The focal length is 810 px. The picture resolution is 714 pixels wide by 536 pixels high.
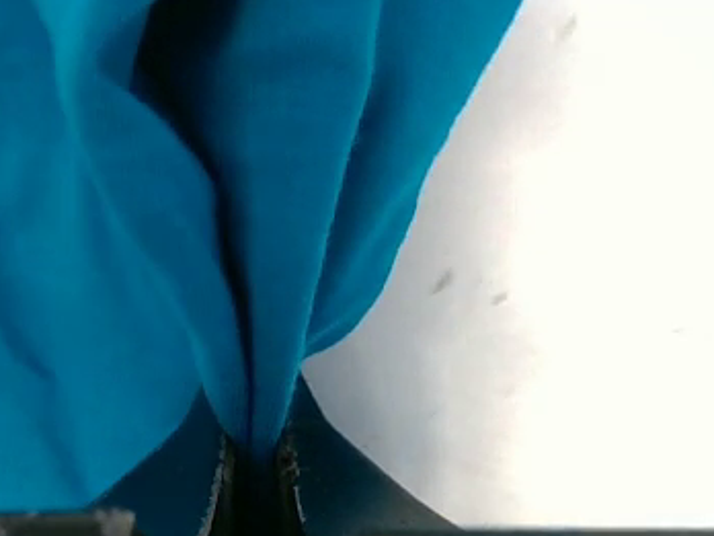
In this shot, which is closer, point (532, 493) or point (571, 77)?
point (571, 77)

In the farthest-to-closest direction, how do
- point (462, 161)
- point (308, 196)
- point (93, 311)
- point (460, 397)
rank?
point (460, 397) > point (462, 161) > point (93, 311) > point (308, 196)

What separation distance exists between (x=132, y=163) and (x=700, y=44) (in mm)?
129

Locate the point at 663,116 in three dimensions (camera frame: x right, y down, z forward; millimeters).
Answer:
(68, -34, 187)

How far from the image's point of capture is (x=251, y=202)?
0.117 meters

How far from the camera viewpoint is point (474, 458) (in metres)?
0.223

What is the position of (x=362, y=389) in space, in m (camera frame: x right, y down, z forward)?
(0.001, 0.032, 0.216)

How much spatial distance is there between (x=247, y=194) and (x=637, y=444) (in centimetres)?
14.7

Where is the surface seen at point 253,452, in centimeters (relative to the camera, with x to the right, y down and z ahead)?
(-1.5, 2.6, 11.3)

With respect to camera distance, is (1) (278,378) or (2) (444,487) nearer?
(1) (278,378)

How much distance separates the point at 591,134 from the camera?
0.189m

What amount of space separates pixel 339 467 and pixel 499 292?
0.116 meters

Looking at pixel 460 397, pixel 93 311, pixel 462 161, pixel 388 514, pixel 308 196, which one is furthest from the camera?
pixel 460 397

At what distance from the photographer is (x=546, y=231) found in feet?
0.651

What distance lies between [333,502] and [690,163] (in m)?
0.141

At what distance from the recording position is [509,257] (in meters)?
0.201

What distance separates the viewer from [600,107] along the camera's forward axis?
18.7cm

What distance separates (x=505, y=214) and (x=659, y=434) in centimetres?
7.4

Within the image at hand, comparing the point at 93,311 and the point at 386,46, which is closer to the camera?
the point at 386,46

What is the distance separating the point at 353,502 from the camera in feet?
0.277

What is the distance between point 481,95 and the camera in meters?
0.187

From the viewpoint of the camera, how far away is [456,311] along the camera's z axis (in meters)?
0.207
